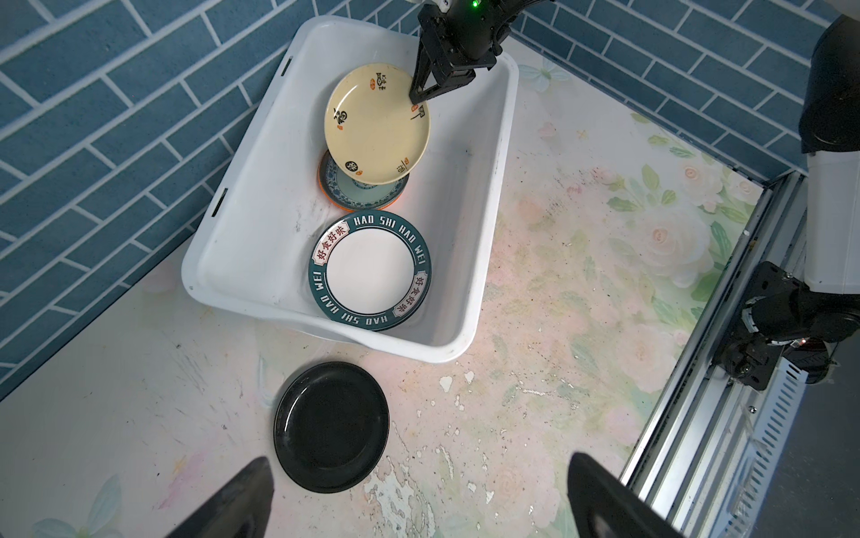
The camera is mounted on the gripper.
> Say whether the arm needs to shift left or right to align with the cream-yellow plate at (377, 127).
Easy: left.
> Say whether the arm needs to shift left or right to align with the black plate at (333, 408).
Easy: left.
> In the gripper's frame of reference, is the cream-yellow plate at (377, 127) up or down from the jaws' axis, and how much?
Go 3.7 in up.
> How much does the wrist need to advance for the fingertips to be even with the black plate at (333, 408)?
9.5 in forward.
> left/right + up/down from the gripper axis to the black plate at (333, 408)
It's 4.4 in left and 8.8 in down.
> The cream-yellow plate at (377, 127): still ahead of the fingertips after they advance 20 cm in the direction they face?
yep
